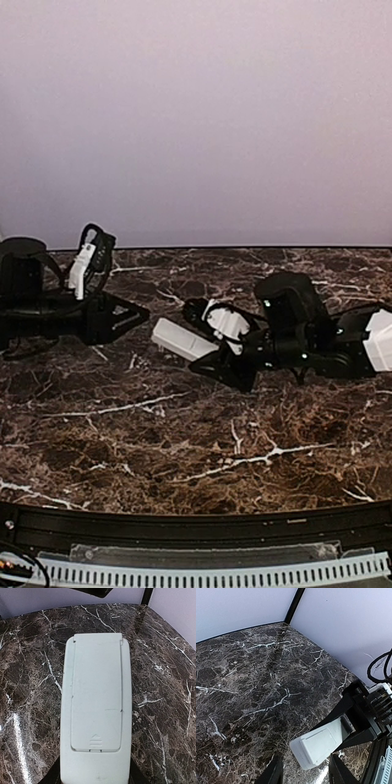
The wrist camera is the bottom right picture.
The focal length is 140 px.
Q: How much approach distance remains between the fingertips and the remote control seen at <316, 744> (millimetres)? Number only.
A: 39
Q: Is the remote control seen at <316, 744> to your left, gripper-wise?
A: no
